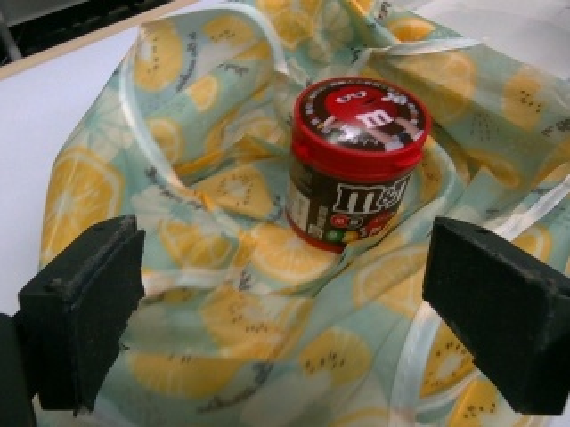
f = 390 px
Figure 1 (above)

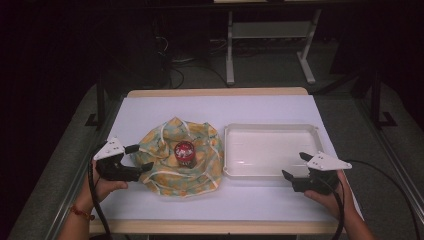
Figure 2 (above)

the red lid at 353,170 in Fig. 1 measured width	59 mm.
